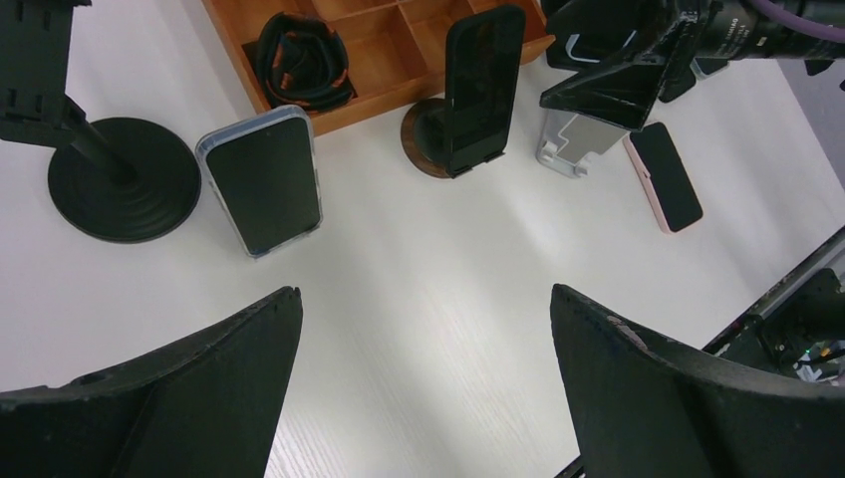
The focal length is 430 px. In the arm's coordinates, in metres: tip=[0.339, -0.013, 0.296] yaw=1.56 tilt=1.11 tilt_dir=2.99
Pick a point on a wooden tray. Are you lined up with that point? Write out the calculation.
Wooden tray: at (392, 30)
Spot straight below the gripper: (344, 317)
Error right in the picture ≈ 0.038 m
Error up in the picture ≈ 0.311 m
Picture right, in the arm's axes = (cos(yaw), sin(yaw)) = (cos(1.56), sin(1.56)) = (0.011, 1.000)
Picture up, in the arm's axes = (-sin(yaw), cos(yaw)) = (-1.000, 0.011)
Move = error right × picture right + error up × picture up = 0.038 × (0.011, 1.000) + 0.311 × (-1.000, 0.011) = (-0.311, 0.041) m
Goal = tip + move = (0.339, -0.013) + (-0.311, 0.041) = (0.028, 0.028) m
Distance to move = √((-0.311)² + 0.041²) = 0.314 m
Lined up (within 0.02 m)? 0.314 ≥ 0.02, so no
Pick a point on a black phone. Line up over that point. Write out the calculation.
Black phone: at (485, 37)
Spot straight below the gripper: (344, 317)
Error right in the picture ≈ 0.087 m
Error up in the picture ≈ 0.214 m
Picture right, in the arm's axes = (cos(yaw), sin(yaw)) = (cos(1.56), sin(1.56)) = (0.011, 1.000)
Picture up, in the arm's axes = (-sin(yaw), cos(yaw)) = (-1.000, 0.011)
Move = error right × picture right + error up × picture up = 0.087 × (0.011, 1.000) + 0.214 × (-1.000, 0.011) = (-0.213, 0.089) m
Goal = tip + move = (0.339, -0.013) + (-0.213, 0.089) = (0.126, 0.076) m
Distance to move = √((-0.213)² + 0.089²) = 0.231 m
Lined up to begin with (within 0.02 m)? 0.231 ≥ 0.02, so no
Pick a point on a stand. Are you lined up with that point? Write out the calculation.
Stand: at (125, 171)
Spot straight below the gripper: (344, 317)
Error right in the picture ≈ -0.187 m
Error up in the picture ≈ 0.116 m
Picture right, in the arm's axes = (cos(yaw), sin(yaw)) = (cos(1.56), sin(1.56)) = (0.011, 1.000)
Picture up, in the arm's axes = (-sin(yaw), cos(yaw)) = (-1.000, 0.011)
Move = error right × picture right + error up × picture up = -0.187 × (0.011, 1.000) + 0.116 × (-1.000, 0.011) = (-0.118, -0.186) m
Goal = tip + move = (0.339, -0.013) + (-0.118, -0.186) = (0.221, -0.199) m
Distance to move = √((-0.118)² + (-0.186)²) = 0.220 m
Lined up (within 0.02 m)? 0.220 ≥ 0.02, so no
